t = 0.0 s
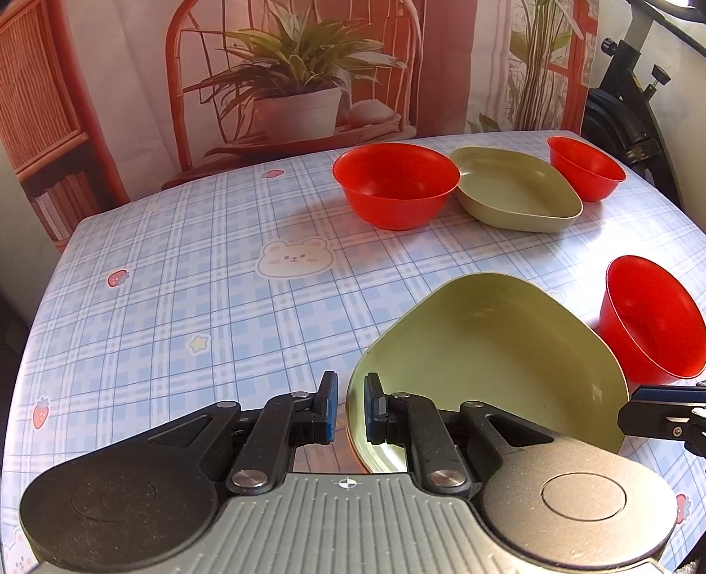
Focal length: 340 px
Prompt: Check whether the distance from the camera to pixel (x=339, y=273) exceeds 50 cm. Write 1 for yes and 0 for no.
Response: 0

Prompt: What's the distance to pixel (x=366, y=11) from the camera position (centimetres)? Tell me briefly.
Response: Roughly 35.5 cm from the viewpoint.

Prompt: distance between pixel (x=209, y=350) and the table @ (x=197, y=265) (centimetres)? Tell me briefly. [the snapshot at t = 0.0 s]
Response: Estimated: 9.1 cm.

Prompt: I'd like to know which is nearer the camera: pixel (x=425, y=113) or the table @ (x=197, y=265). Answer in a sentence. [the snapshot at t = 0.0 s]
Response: The table @ (x=197, y=265) sits closer.

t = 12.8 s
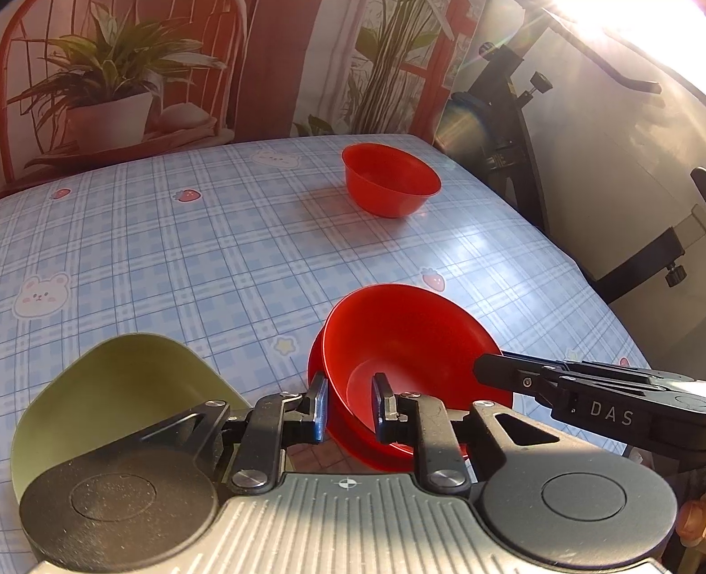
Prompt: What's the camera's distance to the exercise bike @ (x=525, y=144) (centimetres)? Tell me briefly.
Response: 62.5 cm, roughly.

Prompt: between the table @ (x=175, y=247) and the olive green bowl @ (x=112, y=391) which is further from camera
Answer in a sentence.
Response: The table, it's more distant.

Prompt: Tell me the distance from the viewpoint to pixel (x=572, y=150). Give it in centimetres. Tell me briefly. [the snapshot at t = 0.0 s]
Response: Close to 33.6 cm.

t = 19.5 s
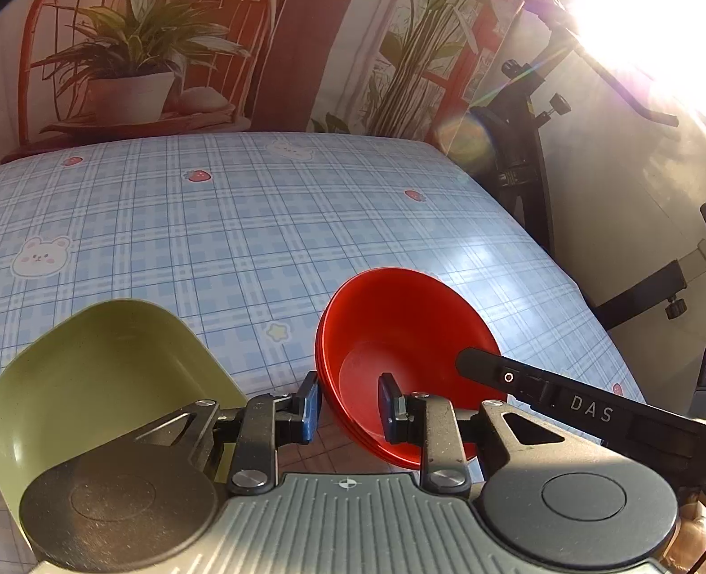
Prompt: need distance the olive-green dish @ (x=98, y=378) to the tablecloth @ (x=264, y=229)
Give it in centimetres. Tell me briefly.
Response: About 17.7 cm, straight-line.

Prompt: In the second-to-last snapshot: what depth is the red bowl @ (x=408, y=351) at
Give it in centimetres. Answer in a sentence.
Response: I'd say 22.2 cm.

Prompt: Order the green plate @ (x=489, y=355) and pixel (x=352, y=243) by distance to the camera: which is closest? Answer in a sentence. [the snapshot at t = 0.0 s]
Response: The green plate @ (x=489, y=355) is closest.

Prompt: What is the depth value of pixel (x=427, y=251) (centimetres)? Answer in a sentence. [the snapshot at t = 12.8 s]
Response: It's 32.2 cm away.

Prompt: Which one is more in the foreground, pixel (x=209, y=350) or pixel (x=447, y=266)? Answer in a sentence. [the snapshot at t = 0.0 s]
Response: Pixel (x=209, y=350) is nearer the lens.

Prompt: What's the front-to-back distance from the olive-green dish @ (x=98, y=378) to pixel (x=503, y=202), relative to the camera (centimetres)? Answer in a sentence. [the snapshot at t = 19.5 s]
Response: My estimate is 58.7 cm.

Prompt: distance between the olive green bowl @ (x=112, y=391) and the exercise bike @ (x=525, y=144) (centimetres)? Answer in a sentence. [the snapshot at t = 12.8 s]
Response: The distance is about 79.7 cm.

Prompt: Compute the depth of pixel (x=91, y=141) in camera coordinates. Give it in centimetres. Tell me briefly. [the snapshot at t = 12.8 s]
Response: Approximately 33.3 cm.

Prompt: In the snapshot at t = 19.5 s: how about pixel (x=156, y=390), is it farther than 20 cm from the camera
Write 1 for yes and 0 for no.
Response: 0

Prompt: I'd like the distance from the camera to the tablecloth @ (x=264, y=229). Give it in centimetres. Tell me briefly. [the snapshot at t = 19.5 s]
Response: 27.2 cm.

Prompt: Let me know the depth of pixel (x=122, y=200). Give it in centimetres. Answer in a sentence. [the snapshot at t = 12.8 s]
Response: It's roughly 27.1 cm from the lens.

